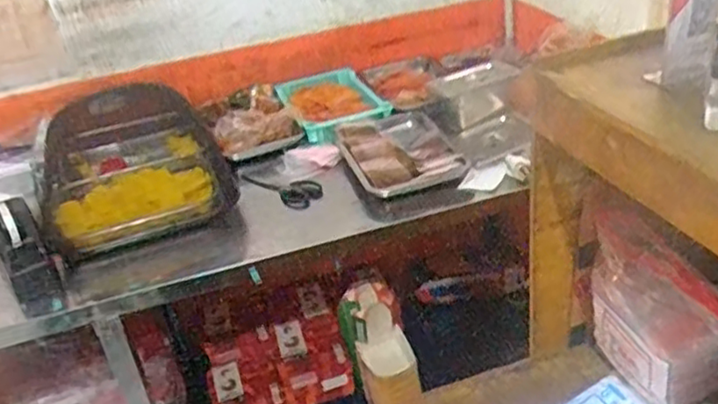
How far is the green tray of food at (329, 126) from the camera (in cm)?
150.5
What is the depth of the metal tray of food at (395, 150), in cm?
132.2
